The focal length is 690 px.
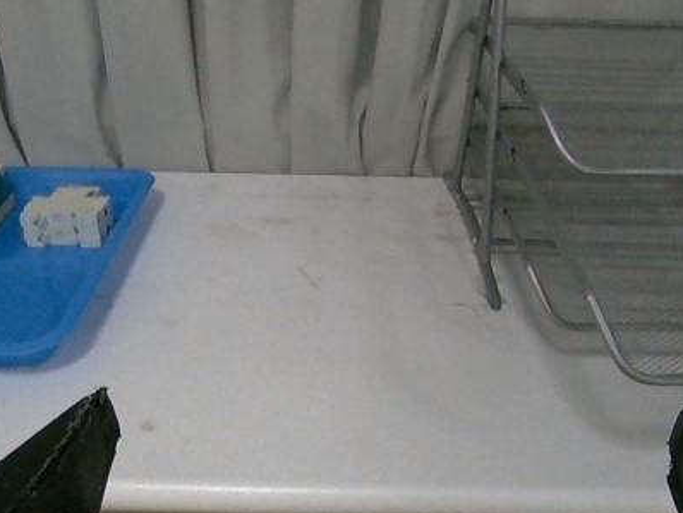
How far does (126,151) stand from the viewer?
0.794 metres

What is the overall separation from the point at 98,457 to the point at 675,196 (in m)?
0.787

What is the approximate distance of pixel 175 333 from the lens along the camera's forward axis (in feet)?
1.787

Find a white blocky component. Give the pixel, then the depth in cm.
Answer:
(62,217), 63.7 cm

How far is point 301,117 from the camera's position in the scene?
2.491 ft

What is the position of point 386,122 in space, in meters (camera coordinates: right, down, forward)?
(0.050, -0.148, 0.762)

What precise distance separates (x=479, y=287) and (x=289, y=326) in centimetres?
17.8

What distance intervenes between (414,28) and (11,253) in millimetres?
454

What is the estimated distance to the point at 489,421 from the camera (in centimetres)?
47.3

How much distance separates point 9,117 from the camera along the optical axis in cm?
77.5

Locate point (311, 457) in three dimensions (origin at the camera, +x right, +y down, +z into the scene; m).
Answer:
(-0.020, 0.129, 0.438)

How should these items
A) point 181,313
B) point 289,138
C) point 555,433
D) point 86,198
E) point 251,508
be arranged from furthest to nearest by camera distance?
1. point 289,138
2. point 86,198
3. point 181,313
4. point 555,433
5. point 251,508

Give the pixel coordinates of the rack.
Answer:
(664, 181)

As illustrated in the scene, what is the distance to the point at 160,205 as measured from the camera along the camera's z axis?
2.423ft

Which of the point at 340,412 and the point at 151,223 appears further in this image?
the point at 151,223

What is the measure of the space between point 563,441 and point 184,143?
0.534m

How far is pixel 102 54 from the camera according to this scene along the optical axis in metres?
0.732

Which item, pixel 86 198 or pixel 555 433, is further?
pixel 86 198

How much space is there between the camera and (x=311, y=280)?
2.034 ft
